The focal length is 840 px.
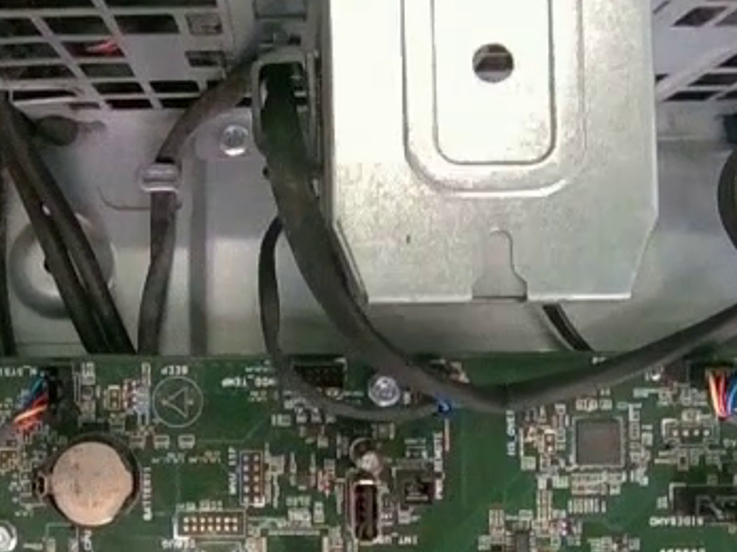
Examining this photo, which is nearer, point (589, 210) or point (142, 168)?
point (589, 210)

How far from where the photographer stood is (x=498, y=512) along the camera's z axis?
0.207 meters

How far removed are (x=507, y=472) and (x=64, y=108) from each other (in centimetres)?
14.2

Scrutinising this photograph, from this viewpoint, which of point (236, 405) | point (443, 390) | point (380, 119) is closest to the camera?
point (380, 119)

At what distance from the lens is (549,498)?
0.208 m

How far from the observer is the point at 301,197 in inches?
5.36

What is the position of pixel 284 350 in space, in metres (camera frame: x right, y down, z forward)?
(-0.021, 0.019, 0.209)

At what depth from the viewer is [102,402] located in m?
0.199

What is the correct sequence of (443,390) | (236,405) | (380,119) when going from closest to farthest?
(380,119)
(443,390)
(236,405)

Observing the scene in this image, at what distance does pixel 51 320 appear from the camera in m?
0.215

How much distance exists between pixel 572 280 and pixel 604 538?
105 mm

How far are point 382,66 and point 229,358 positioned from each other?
0.320ft

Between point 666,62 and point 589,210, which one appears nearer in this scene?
point 589,210

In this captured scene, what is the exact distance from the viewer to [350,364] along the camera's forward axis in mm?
205

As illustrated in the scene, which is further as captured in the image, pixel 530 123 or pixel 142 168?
pixel 142 168

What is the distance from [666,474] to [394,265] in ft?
0.394

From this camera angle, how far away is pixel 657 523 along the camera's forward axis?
0.690 feet

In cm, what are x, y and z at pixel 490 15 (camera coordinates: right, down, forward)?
(1.8, -3.9, 13.0)

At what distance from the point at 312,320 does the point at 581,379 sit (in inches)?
2.63

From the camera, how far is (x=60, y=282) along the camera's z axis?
209mm

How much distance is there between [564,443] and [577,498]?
0.014 m

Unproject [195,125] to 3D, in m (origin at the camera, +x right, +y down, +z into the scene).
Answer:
(-0.043, -0.038, 0.208)

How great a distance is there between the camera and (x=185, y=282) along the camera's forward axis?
218 millimetres
